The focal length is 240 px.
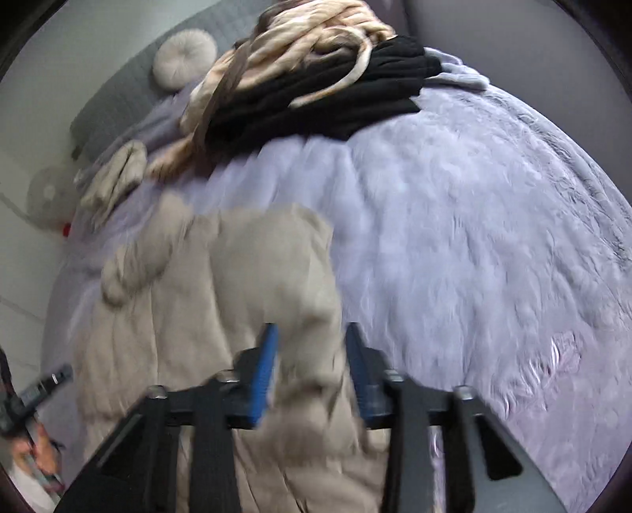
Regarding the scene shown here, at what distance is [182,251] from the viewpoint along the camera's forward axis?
27.1 cm

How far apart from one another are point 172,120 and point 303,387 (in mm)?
877

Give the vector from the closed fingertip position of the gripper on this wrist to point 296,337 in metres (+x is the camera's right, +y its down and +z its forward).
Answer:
(-0.013, 0.016, 0.052)

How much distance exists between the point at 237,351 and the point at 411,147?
31.4 centimetres

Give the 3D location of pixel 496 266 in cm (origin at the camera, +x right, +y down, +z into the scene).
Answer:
(17.1, -0.2, 17.7)

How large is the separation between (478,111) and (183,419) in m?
0.49

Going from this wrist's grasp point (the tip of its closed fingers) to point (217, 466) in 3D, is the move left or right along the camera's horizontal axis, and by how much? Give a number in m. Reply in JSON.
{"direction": "left", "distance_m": 0.024}

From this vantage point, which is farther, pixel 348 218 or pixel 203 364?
pixel 348 218

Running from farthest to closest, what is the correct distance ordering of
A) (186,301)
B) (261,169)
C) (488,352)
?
1. (261,169)
2. (186,301)
3. (488,352)

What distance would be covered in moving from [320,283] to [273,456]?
155 mm

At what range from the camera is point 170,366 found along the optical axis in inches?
7.58

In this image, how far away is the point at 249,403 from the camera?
69mm

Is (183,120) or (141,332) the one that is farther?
(183,120)

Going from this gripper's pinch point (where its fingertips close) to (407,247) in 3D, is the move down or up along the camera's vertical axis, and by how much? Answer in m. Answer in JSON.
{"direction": "up", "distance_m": 0.056}

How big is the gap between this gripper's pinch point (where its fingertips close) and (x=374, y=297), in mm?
92

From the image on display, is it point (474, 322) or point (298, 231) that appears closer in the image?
point (474, 322)

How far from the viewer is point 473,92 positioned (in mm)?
286

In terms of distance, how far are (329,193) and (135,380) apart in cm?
32.3

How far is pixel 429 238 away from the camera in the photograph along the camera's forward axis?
0.21 meters

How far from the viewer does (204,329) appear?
194mm

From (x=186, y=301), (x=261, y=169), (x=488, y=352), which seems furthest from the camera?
(x=261, y=169)

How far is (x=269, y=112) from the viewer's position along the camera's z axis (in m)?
0.34

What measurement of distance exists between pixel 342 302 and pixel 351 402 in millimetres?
87

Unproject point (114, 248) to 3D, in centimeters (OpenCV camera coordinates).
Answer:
(-49.4, -5.2, 45.7)

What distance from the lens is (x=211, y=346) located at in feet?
0.61

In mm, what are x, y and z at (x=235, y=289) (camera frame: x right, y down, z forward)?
(-65, 18, 200)

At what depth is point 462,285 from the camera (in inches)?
7.19
